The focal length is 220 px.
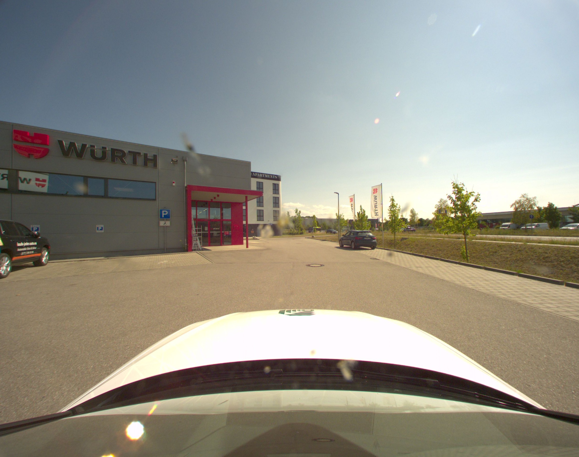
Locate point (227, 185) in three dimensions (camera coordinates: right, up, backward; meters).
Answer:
(-4.90, 3.06, -16.14)

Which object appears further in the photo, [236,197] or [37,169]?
[236,197]

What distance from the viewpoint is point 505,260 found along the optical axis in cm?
1375

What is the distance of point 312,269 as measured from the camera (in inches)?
313

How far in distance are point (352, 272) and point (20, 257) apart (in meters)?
12.1

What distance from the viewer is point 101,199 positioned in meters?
12.3

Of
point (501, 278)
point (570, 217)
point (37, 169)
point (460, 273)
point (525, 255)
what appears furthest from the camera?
point (570, 217)

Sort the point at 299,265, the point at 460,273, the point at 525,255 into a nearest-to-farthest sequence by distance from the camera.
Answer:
the point at 460,273, the point at 299,265, the point at 525,255

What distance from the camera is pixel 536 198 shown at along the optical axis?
35.5 metres

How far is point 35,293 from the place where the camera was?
17.5ft

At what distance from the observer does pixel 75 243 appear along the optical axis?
11.7 meters

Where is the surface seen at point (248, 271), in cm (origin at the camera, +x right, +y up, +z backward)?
(-158, -155, -765)

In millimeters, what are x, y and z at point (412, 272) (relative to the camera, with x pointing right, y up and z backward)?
(3997, -1499, -7273)

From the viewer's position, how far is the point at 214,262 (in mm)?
9776

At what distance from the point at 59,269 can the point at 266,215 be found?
41986 millimetres

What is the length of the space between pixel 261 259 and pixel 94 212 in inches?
391

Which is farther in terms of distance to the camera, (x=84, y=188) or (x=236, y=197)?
(x=236, y=197)

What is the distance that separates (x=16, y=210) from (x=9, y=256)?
5604mm

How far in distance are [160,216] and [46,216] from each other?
4993 millimetres

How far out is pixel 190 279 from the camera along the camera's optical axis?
6655 millimetres

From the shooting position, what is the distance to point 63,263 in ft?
33.6

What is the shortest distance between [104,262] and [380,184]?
25374 mm

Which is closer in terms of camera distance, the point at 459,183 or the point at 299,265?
the point at 299,265
